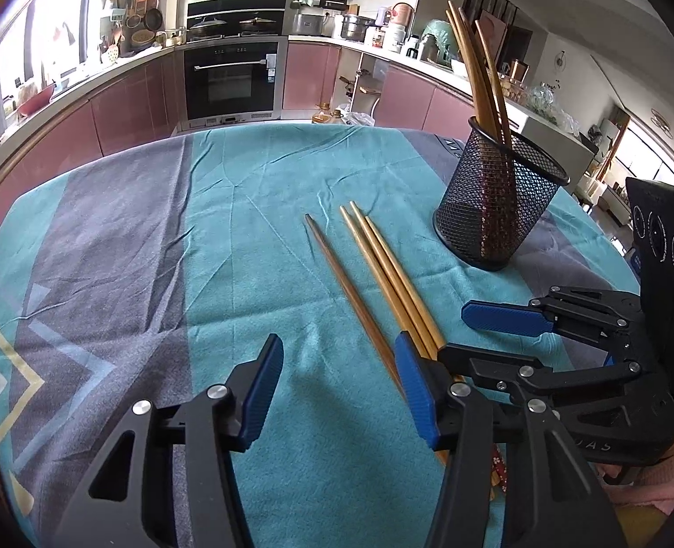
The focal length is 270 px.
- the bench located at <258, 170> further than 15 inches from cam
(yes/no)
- No.
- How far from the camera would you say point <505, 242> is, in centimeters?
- 17.7 centimeters.
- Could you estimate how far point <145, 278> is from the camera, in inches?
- 5.6 inches.
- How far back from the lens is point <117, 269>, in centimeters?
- 14.1 centimeters.
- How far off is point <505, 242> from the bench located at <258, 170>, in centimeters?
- 22.0 centimeters.
